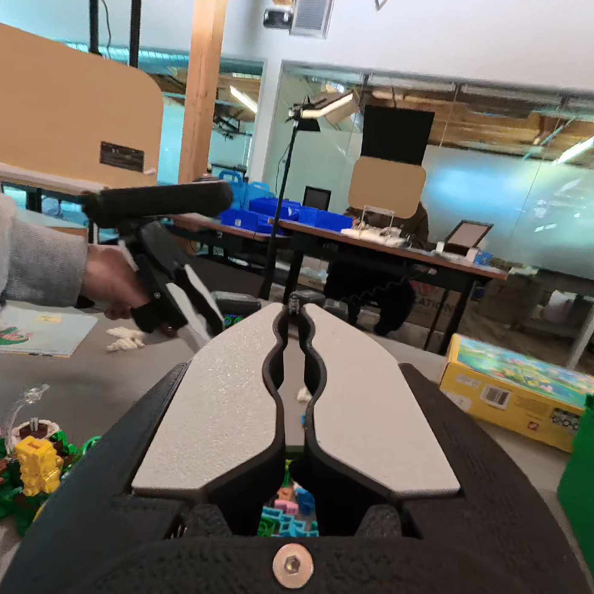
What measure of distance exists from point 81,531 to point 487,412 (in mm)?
485

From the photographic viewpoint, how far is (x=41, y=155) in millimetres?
590

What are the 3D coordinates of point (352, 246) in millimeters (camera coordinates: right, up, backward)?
(300, 263, -1890)

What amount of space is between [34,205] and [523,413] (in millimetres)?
2700

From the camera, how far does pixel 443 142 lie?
11.923 ft

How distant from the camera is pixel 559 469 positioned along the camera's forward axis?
14.26 inches

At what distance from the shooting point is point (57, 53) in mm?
601

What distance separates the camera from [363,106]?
12.709ft

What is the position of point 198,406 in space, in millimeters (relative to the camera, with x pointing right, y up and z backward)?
(-24, -27, -79)

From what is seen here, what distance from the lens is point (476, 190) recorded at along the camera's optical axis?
358.8cm

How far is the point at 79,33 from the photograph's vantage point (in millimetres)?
4656

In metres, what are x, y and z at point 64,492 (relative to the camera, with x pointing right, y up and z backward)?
(-0.043, -0.037, -0.060)

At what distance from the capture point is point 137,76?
25.53 inches

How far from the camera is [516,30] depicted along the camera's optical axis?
10.680 ft
